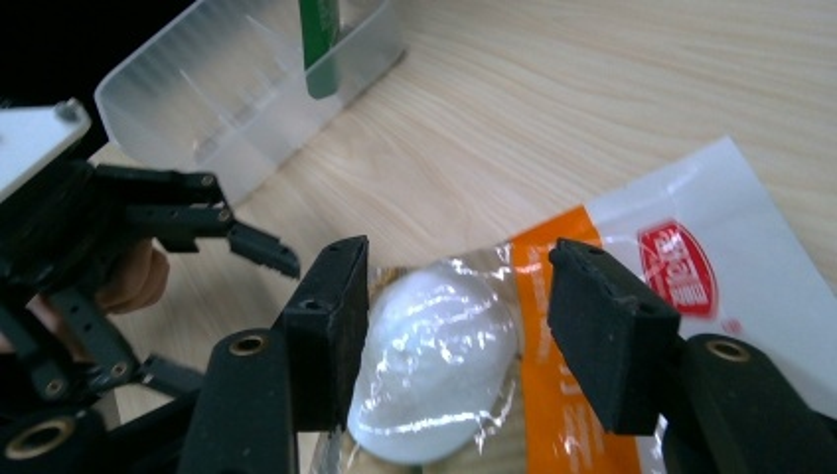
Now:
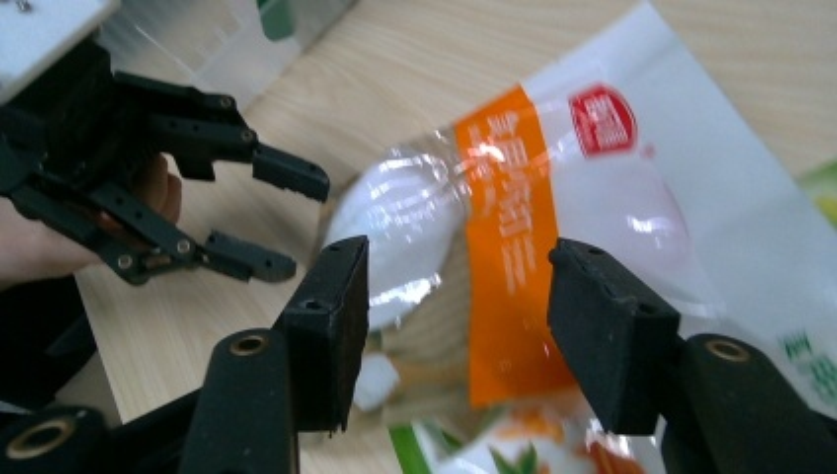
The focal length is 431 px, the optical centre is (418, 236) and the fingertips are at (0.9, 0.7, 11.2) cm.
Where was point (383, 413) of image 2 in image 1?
out of view
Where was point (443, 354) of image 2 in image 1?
out of view
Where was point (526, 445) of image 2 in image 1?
out of view
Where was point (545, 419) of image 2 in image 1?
out of view
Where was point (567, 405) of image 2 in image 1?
out of view
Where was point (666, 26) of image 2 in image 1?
[750, 172]
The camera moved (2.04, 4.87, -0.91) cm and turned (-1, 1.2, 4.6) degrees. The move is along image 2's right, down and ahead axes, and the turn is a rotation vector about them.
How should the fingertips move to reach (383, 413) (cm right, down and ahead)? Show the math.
Same point in image 1: out of view, so can't triangulate
Depth by eye ≈ 15.3 cm
Right of the camera = (x - centre x) · depth / focal length = (383 - 418) · 15.3 / 431 = -1.2 cm
Down from the camera = (y - centre y) · depth / focal length = (413 - 236) · 15.3 / 431 = 6.3 cm
From the fingertips = (right, down, depth) - fingertips = (-1.2, 6.3, 15.3) - (0.9, 0.7, 11.2) = (-2.1, 5.6, 4.1) cm
Between the fingers? no
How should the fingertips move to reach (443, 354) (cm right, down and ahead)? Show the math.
Same point in image 1: out of view, so can't triangulate
Depth by eye ≈ 14.8 cm
Right of the camera = (x - centre x) · depth / focal length = (443 - 418) · 14.8 / 431 = 0.9 cm
Down from the camera = (y - centre y) · depth / focal length = (354 - 236) · 14.8 / 431 = 4.1 cm
From the fingertips = (right, down, depth) - fingertips = (0.9, 4.1, 14.8) - (0.9, 0.7, 11.2) = (0.0, 3.4, 3.6) cm
Between the fingers? no
